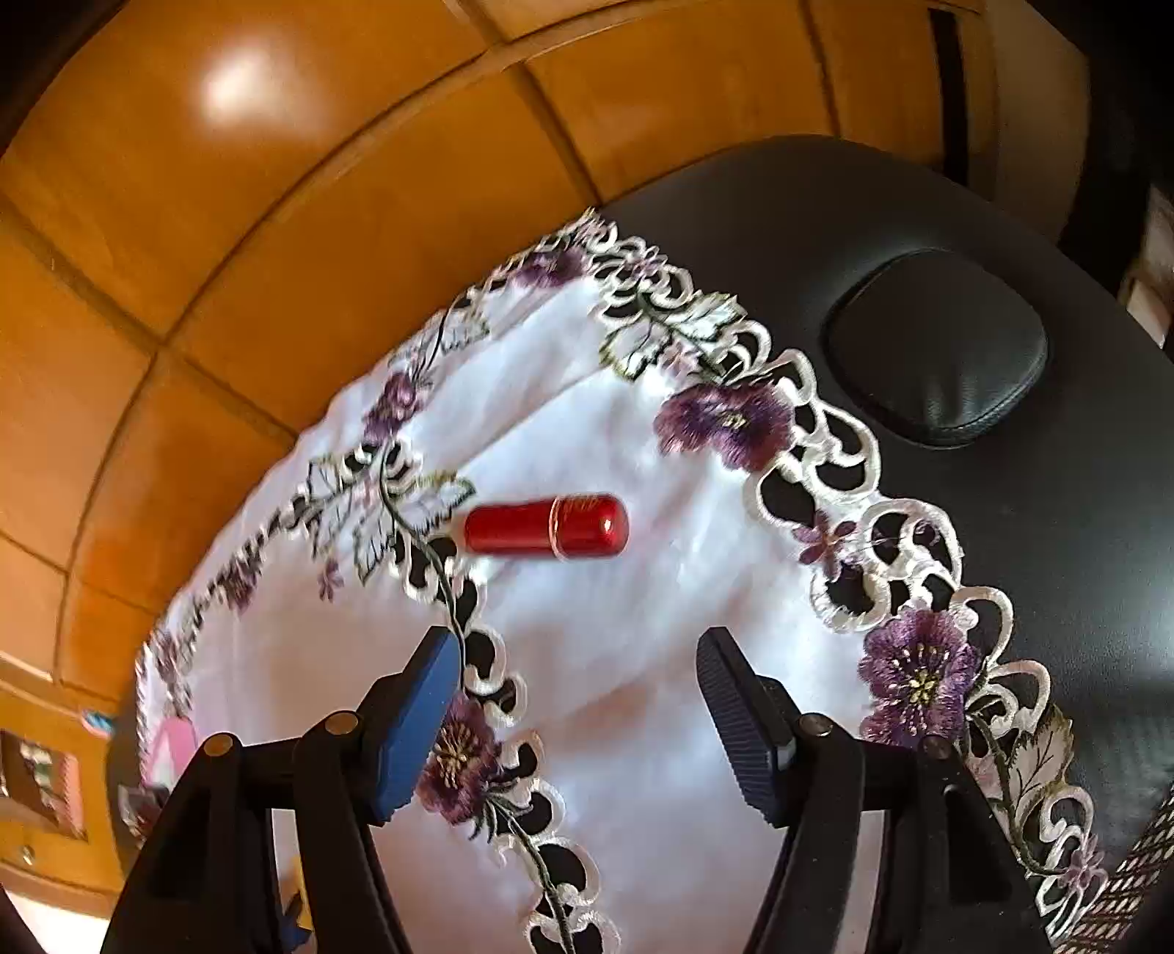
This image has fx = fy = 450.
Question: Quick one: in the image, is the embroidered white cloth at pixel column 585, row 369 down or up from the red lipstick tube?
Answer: Up

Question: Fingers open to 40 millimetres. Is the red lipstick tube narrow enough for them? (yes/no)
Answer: Yes

